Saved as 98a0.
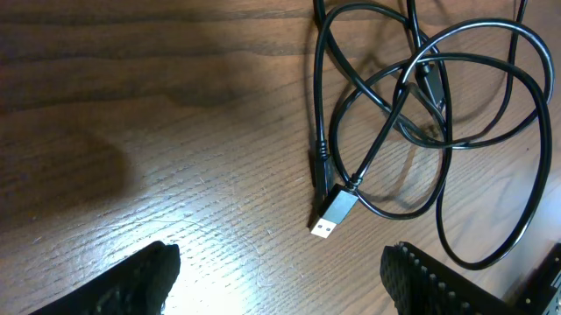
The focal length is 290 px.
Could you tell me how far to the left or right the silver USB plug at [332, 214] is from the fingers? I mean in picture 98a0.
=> Relative to the jaws, the side-to-side position of the silver USB plug at [332, 214] is 1.2 in to the right.
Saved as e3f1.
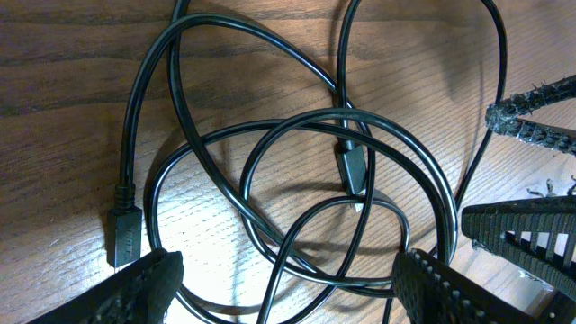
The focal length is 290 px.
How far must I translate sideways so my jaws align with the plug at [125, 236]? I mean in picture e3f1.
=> Measured left/right from the fingertips, the plug at [125, 236] sits 2.4 in to the left.
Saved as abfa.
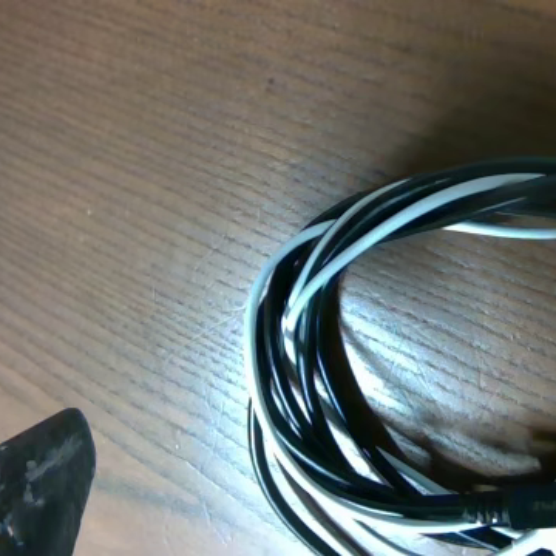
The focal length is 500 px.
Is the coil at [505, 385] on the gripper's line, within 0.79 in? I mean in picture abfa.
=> Nope.
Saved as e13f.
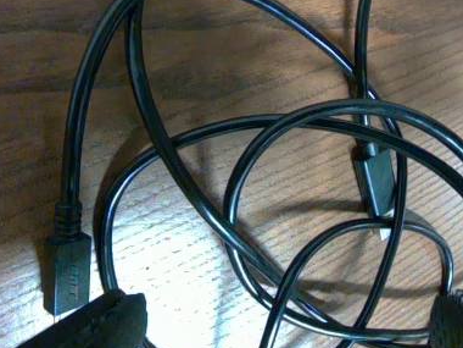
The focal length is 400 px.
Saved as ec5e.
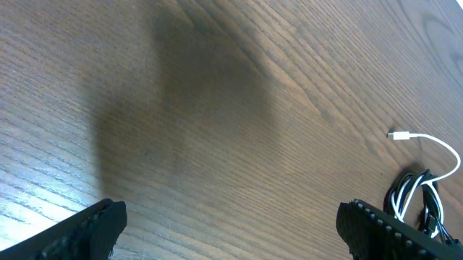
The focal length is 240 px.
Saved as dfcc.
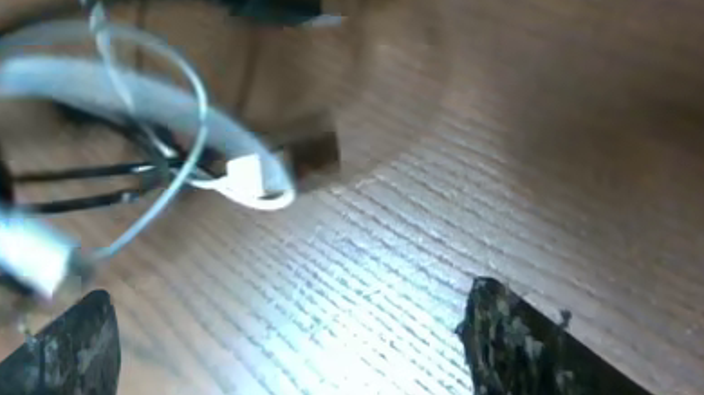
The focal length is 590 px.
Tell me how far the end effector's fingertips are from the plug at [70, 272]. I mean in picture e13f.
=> Straight-line range from the fingertips to the plug at [70, 272]: 2.5 in.
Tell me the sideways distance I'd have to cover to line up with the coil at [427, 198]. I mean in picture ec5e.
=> The left/right gap between the gripper fingers and the coil at [427, 198] measures 11.0 in to the right.
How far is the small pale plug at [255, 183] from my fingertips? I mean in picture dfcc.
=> Straight-line range from the fingertips to the small pale plug at [255, 183]: 4.0 in.
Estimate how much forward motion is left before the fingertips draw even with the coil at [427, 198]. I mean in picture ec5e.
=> The forward distance from the fingertips along the tool axis to the coil at [427, 198] is 7.3 in.
